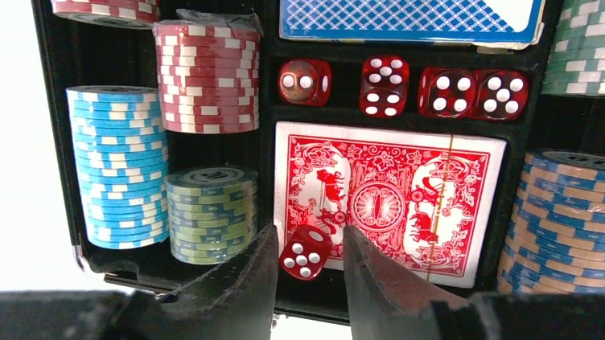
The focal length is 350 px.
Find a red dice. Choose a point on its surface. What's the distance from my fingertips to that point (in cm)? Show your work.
Where the fingertips would meet: pixel (309, 234), depth ≈ 14.9 cm
Red dice: pixel (384, 79), depth ≈ 13.3 cm
Forward = object depth - fingertip depth = 13.3 - 14.9 = -1.6 cm
Right of the fingertips ≈ 2.9 cm
Down from the fingertips ≈ -6.1 cm
Distance = √(forward² + right² + down²) = √((-1.6)² + 2.9² + (-6.1)²) = 6.9 cm
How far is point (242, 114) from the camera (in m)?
0.134
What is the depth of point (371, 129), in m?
0.139
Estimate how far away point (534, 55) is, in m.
0.120
